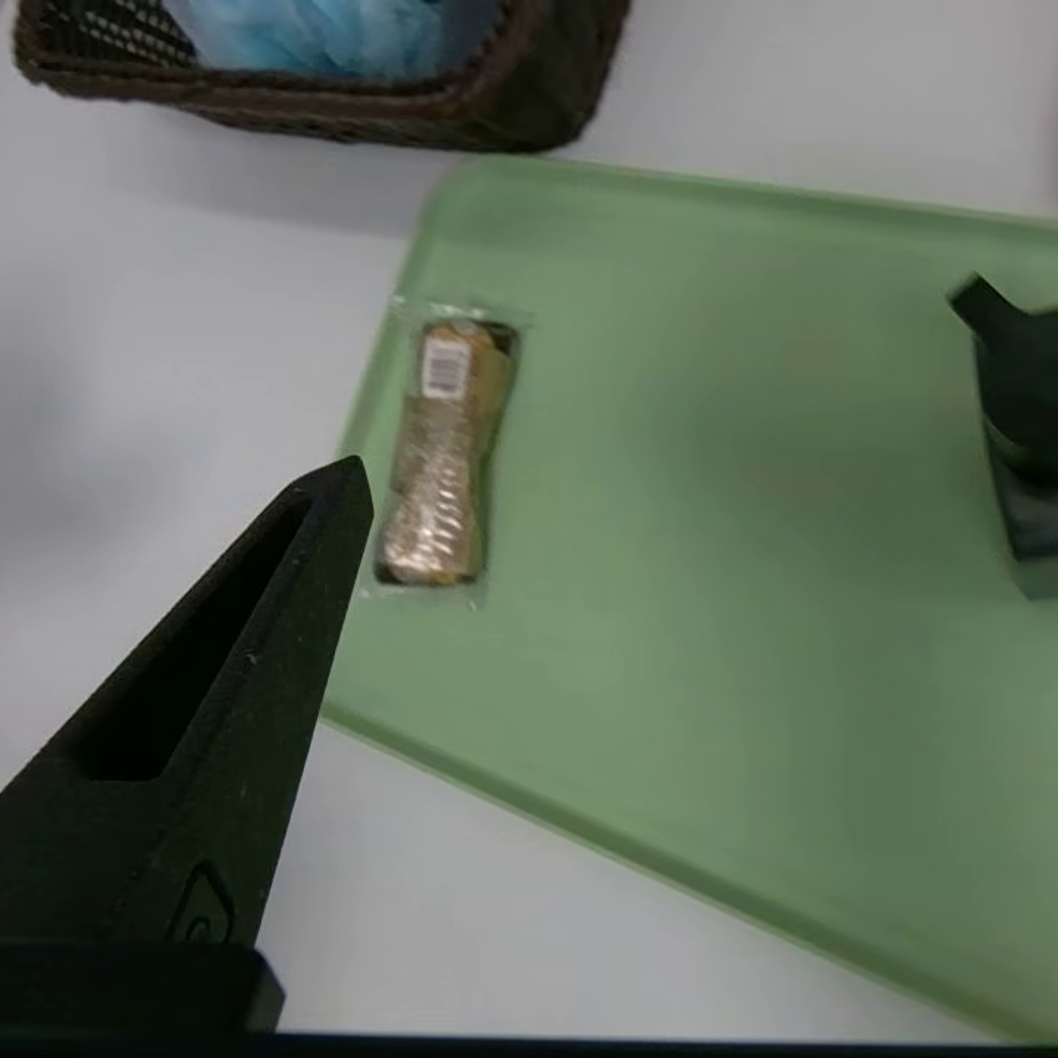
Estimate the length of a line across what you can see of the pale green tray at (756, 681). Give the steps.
Actual size ≈ 27.2 cm
Edge pixels: (777, 928), (907, 205)
Size in pixels = √((907 − 777)² + (928 − 205)²) = 735 px
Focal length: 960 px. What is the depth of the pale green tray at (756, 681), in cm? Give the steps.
Distance from the camera = focal length × actual size ÷ size in pixels = 960 × 27.2 ÷ 735 = 35.5 cm
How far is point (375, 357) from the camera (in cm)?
45.7
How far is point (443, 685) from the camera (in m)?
0.407
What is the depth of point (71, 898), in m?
0.062
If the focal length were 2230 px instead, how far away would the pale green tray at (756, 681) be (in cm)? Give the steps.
Distance from the camera = focal length × actual size ÷ size in pixels = 2230 × 27.2 ÷ 735 = 82.5 cm
